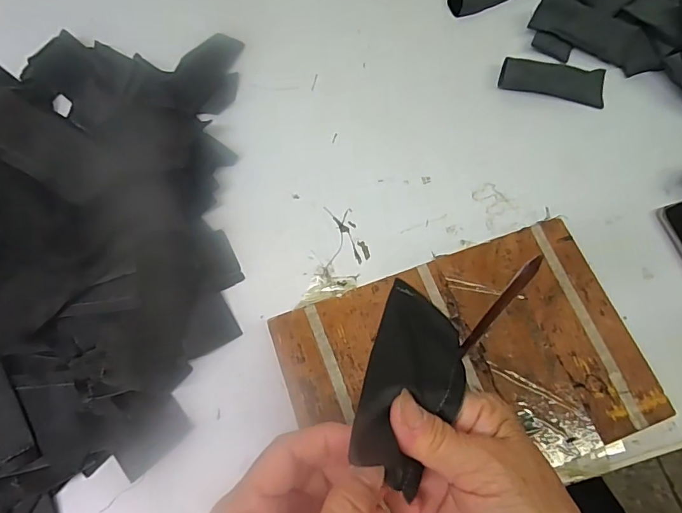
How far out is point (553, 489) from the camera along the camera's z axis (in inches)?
8.11

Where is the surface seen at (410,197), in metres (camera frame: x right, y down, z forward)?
(0.067, -0.056, 0.432)

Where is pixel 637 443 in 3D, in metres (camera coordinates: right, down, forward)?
(0.226, 0.142, 0.344)

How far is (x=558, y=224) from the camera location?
40.4cm

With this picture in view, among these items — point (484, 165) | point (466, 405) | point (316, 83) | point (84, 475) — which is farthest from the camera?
point (316, 83)

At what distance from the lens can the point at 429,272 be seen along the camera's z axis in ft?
1.28

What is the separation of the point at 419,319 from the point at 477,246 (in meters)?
0.16

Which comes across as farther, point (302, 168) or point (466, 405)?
point (302, 168)

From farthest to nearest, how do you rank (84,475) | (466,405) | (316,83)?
1. (316,83)
2. (84,475)
3. (466,405)

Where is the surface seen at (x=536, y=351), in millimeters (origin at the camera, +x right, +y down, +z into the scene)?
(156, 75, 362)

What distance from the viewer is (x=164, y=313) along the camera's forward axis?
0.36 m

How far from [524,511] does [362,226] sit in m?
0.27

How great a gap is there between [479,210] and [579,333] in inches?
5.33

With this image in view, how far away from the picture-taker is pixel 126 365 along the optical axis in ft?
1.12

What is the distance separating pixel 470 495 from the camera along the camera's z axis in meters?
0.21

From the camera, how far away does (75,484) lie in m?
0.35

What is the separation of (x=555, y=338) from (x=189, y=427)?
0.30m

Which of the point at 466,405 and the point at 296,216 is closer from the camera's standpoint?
the point at 466,405

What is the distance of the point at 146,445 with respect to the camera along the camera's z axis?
36.0cm

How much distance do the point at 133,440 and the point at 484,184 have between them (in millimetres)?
370

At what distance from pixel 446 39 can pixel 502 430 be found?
1.427 feet

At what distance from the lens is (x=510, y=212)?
1.384 feet

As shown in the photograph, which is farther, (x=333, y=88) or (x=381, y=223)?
(x=333, y=88)
